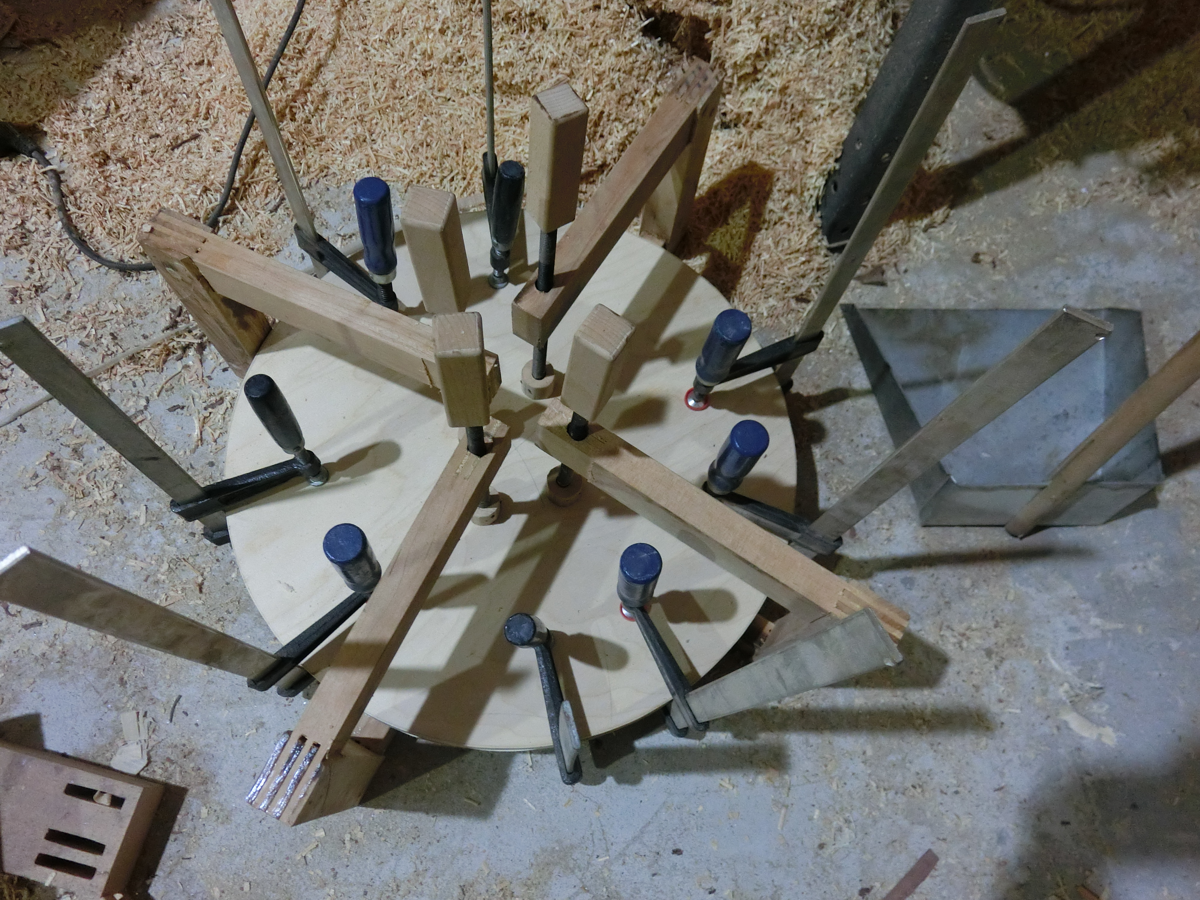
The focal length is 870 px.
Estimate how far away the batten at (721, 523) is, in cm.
75.5
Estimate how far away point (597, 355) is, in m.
0.592
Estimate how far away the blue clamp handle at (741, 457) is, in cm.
80.8
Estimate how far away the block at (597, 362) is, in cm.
60.6
